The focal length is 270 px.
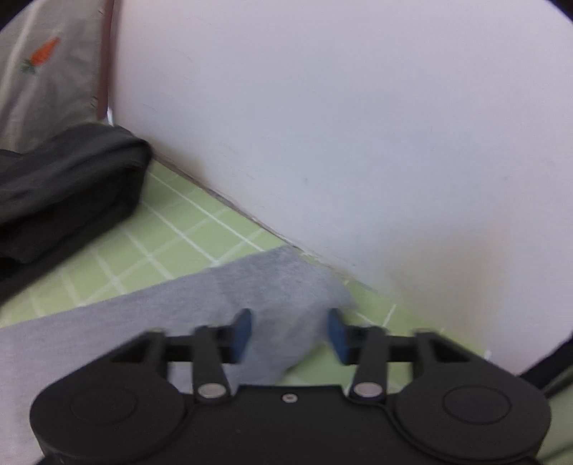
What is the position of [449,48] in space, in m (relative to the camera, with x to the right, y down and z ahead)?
(0.087, -0.112, 0.097)

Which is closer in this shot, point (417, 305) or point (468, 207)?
point (468, 207)

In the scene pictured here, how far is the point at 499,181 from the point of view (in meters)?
0.121

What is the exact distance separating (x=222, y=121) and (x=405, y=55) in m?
0.168

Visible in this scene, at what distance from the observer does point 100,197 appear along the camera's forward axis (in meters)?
0.181

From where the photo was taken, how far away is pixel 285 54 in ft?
0.501

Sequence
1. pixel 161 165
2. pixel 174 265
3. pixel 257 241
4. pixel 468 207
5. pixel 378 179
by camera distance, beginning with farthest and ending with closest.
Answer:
pixel 161 165, pixel 257 241, pixel 174 265, pixel 378 179, pixel 468 207

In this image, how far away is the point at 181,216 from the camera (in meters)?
0.243

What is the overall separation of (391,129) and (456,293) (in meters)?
0.131

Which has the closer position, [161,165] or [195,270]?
[195,270]

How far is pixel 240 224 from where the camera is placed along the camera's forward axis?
0.249 meters

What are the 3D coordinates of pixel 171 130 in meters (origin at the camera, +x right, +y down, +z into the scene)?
(-0.144, -0.141, 0.270)

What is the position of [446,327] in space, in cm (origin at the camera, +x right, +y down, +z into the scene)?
(13.2, 6.7, 19.5)

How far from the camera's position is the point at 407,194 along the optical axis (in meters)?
0.163

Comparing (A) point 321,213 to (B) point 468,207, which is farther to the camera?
(A) point 321,213

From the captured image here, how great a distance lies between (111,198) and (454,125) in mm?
266

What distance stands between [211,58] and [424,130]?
187 millimetres

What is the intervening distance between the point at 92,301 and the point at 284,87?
8.58 inches

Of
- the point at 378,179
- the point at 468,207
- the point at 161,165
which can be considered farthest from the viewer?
the point at 161,165

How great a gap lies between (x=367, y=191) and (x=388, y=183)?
17mm

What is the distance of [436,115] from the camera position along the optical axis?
12.5 centimetres

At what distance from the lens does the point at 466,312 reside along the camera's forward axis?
0.178m

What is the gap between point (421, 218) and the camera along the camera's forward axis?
165mm
